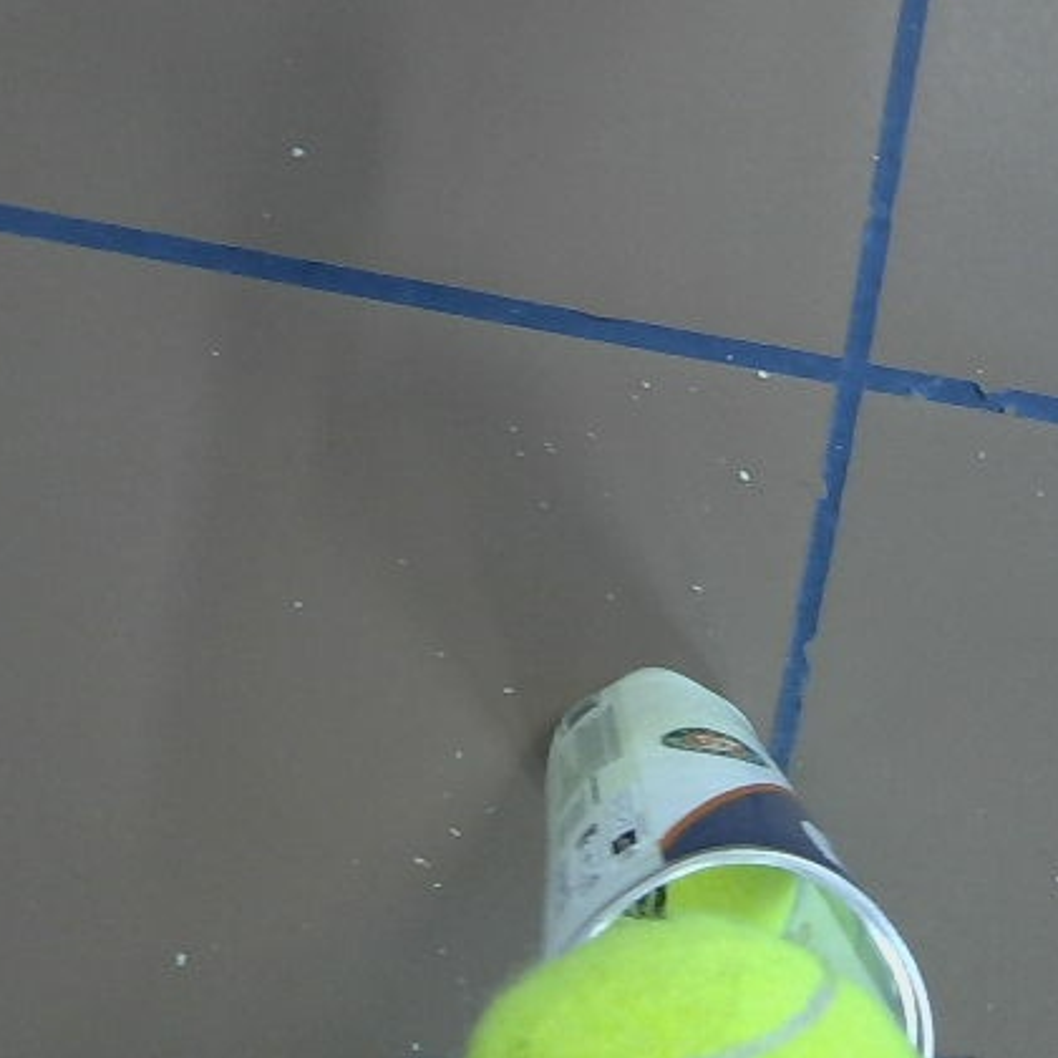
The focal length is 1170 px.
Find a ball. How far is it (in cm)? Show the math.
Pixel: (686, 998)
Edges: (500, 997), (872, 997)
Apparent size = 872 - 500 = 372 px
True size ~ 5.2 cm
Distance = focal length * true size / apparent size = 1170 * 5.2 / 372 = 16.4 cm
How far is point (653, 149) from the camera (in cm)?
42.2
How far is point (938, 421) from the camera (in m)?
0.430
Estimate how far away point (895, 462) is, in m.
0.430
